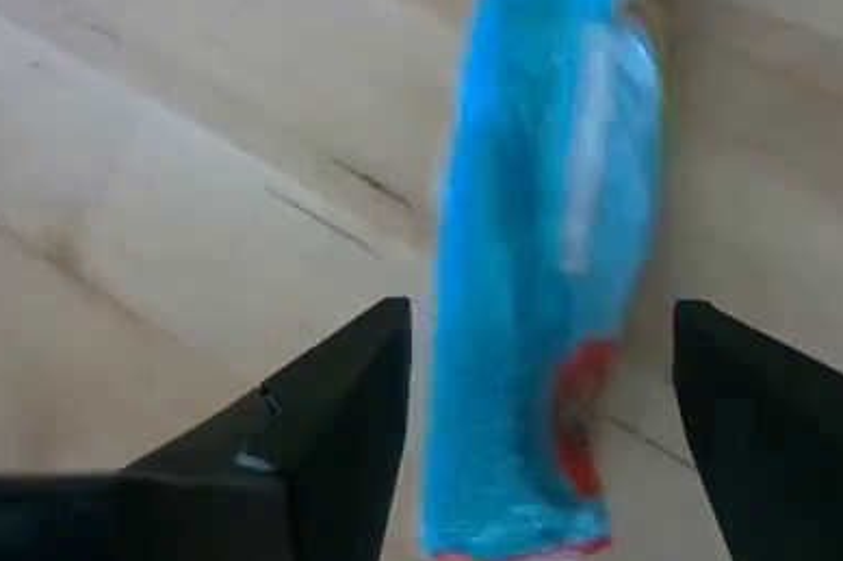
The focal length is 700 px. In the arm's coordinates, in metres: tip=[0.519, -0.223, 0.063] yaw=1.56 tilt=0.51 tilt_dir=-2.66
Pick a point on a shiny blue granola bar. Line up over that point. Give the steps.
Shiny blue granola bar: at (549, 222)
Spot straight below the gripper: (550, 325)
Offset right in the image ≈ 0.000 m
Offset up in the image ≈ 0.017 m
Image right, in the arm's axes = (cos(yaw), sin(yaw)) = (cos(1.56), sin(1.56)) = (0.011, 1.000)
Image up, in the arm's axes = (-sin(yaw), cos(yaw)) = (-1.000, 0.011)
Move = offset right × image right + offset up × image up = 0.000 × (0.011, 1.000) + 0.017 × (-1.000, 0.011) = (-0.017, 0.000) m
New position = tip + move = (0.519, -0.223) + (-0.017, 0.000) = (0.502, -0.223) m
Distance to move = √((-0.017)² + 0.000²) = 0.017 m
Already lined up (within 0.02 m)? 0.017 < 0.02, so yes
